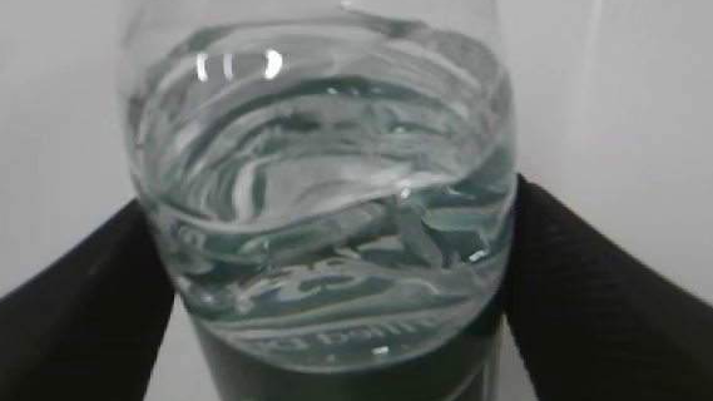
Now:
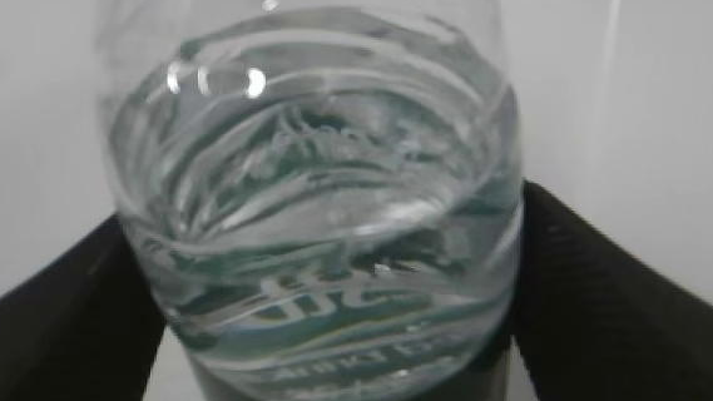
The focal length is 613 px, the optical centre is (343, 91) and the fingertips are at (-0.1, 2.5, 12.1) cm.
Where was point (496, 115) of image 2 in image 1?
[494, 100]
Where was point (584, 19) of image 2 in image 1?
[571, 2]
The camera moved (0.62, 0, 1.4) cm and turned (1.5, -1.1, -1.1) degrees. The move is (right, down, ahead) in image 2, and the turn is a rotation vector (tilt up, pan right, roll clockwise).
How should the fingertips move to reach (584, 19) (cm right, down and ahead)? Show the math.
Match in image 1: (571, 2)
Lens distortion: small
With the camera's turn undone = (571, 2) rotated by (-1.5, 1.1, 1.1) degrees = (585, 22)
Parallax in y = 22 - 19 = 3 px, too small to triangulate
Estimated depth: about 30.7 cm
Right of the camera = (x - centre x) * depth / focal length = (584 - 343) * 30.7 / 613 = 12.1 cm
Down from the camera = (y - centre y) * depth / focal length = (19 - 91) * 30.7 / 613 = -3.6 cm
From the fingertips = (right, down, depth) - fingertips = (12.1, -3.6, 30.7) - (-0.1, 2.5, 12.1) = (12.2, -6.1, 18.6) cm
Would closing now pinch that exact spot? no
